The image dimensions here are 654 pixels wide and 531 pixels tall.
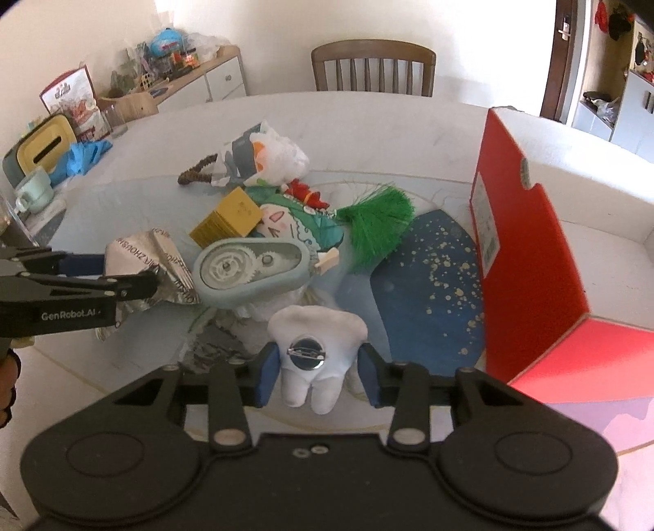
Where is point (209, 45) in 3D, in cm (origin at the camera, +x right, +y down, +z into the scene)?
(-44.7, -92.8, 88.5)

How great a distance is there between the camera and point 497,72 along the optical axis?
0.853m

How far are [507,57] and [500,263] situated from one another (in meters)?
1.209

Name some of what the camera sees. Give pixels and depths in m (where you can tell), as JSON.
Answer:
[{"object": "metal pin badge", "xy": [317, 351], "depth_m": 0.132}, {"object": "yellow tissue box", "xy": [39, 149]}, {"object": "pale green mug", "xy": [35, 192]}, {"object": "blue speckled mat", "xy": [429, 294], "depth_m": 0.226}, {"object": "open red box", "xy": [531, 245], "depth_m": 0.136}, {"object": "green tassel", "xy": [378, 223], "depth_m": 0.251}]

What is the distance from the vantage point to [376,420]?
17.3cm

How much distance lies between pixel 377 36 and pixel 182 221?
3.556 ft

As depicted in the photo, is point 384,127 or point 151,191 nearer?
point 151,191

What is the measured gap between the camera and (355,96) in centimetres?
49.4

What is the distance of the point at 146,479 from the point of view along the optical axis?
0.126 ft

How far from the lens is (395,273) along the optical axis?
0.791ft

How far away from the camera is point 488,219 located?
214mm

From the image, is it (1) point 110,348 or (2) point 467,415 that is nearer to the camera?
(2) point 467,415

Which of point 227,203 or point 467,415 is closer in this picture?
point 467,415

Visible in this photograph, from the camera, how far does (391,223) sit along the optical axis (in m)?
0.247

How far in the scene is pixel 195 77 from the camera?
0.764 m

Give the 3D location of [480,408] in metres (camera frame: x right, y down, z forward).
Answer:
(0.040, 0.033, 0.065)

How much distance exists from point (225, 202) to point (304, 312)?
0.121m

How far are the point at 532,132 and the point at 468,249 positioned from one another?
0.129 meters
